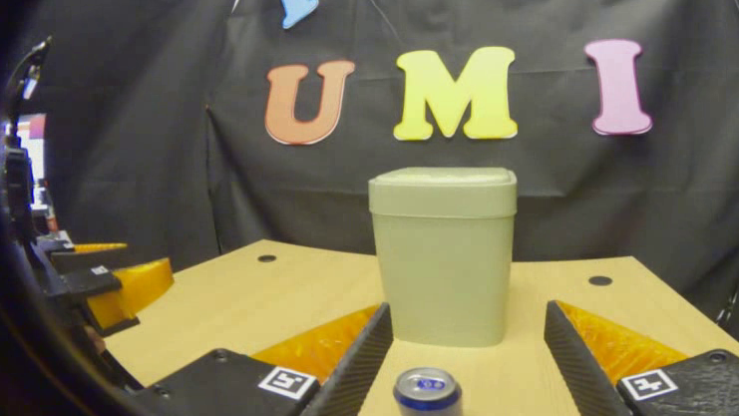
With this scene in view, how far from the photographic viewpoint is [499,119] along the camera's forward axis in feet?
2.510

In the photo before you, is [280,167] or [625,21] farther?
[280,167]

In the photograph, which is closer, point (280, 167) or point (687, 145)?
point (687, 145)

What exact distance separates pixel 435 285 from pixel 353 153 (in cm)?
60.4

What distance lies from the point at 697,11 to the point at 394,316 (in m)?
1.174

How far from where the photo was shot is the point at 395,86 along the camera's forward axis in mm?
880

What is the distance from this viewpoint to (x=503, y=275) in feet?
1.331

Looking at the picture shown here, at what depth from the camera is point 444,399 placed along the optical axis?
226mm

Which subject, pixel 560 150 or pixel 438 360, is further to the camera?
pixel 560 150

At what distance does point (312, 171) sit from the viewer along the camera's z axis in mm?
980

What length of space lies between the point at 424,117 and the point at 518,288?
22.65 inches

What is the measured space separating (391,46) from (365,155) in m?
0.391

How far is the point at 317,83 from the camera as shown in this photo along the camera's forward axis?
0.950 m

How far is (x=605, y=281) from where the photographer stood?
21.98 inches

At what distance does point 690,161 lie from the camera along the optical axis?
1.620 ft

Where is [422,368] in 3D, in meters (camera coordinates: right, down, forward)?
(0.036, 0.179, 0.272)

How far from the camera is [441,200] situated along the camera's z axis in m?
0.394

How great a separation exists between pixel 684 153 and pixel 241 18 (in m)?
1.630

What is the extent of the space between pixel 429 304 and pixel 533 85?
68.4cm

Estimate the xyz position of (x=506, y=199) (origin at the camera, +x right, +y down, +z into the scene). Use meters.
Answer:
(0.169, -0.011, 0.371)

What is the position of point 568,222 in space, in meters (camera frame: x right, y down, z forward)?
(0.513, 0.058, 0.716)
